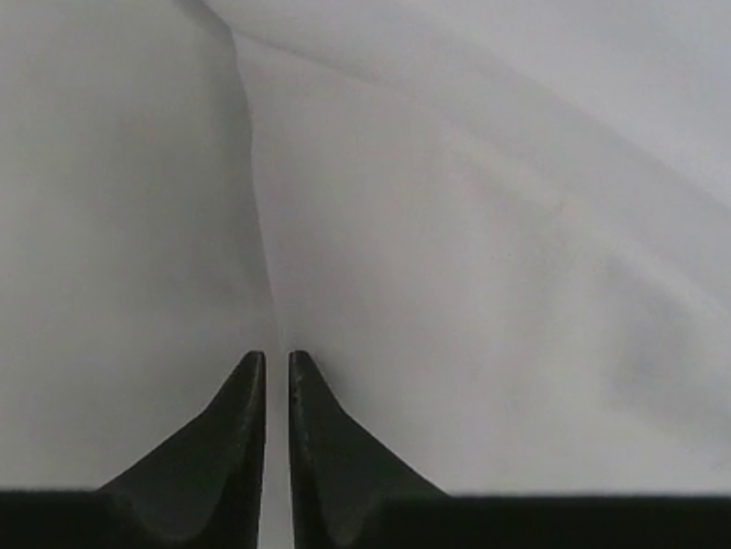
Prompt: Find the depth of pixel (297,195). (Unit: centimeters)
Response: Close to 16.1 cm.

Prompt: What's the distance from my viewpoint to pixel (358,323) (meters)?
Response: Roughly 0.170 m from the viewpoint.

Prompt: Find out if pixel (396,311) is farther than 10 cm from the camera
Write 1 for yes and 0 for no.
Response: 1

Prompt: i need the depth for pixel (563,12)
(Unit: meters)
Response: Estimated at 0.167 m.

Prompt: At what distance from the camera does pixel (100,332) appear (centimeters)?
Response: It's roughly 15.8 cm from the lens.

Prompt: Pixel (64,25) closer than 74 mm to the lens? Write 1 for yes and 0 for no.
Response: 0

